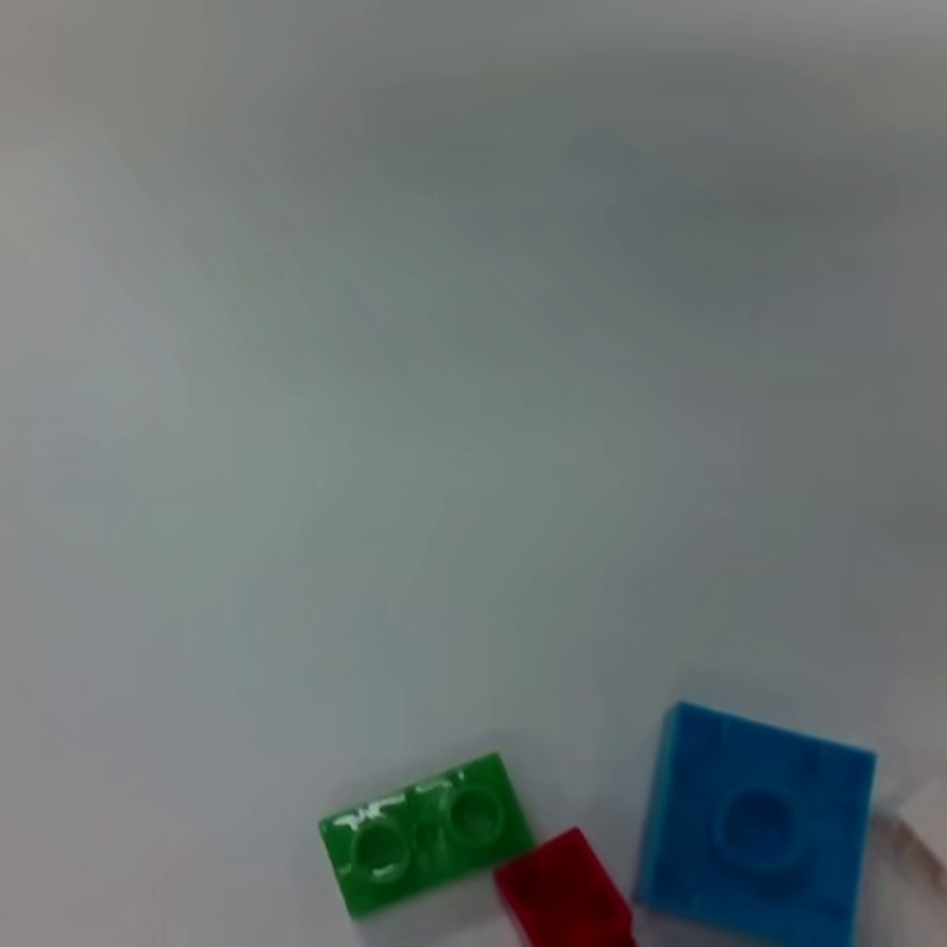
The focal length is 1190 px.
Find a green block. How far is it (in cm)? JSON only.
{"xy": [423, 831], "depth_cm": 18.8}
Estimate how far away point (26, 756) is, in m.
0.20
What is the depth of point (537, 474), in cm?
21.6
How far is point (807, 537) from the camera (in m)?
0.21
